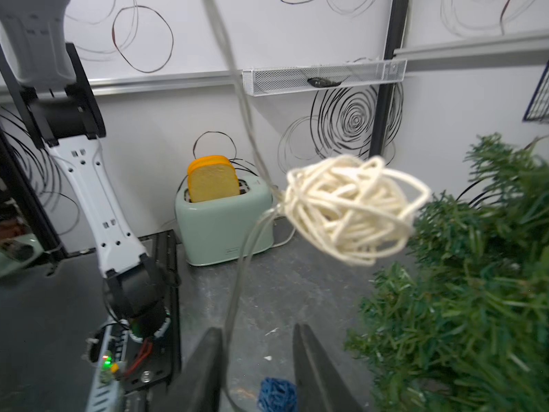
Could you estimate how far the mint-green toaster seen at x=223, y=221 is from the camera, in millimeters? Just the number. 507
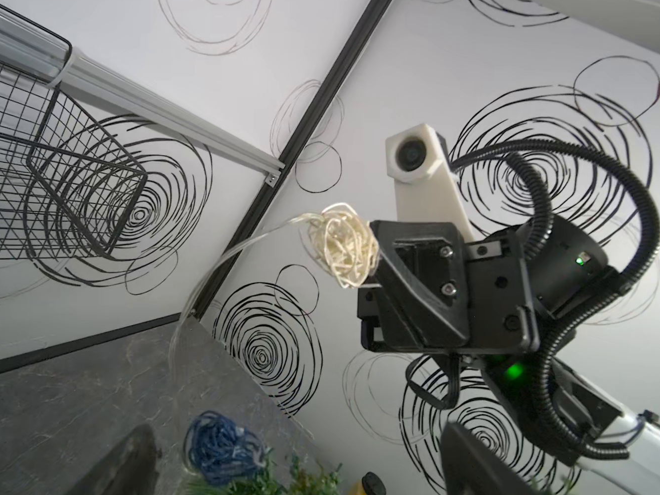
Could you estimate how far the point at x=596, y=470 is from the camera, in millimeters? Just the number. 292
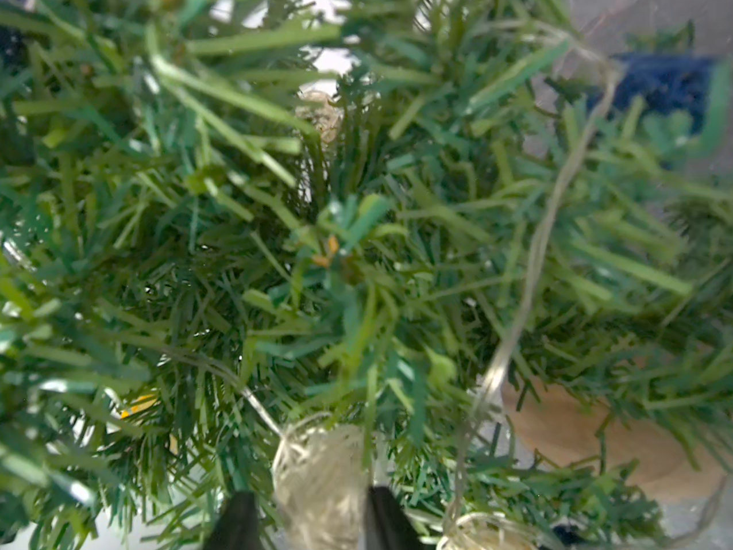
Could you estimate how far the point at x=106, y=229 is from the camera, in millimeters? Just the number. 70
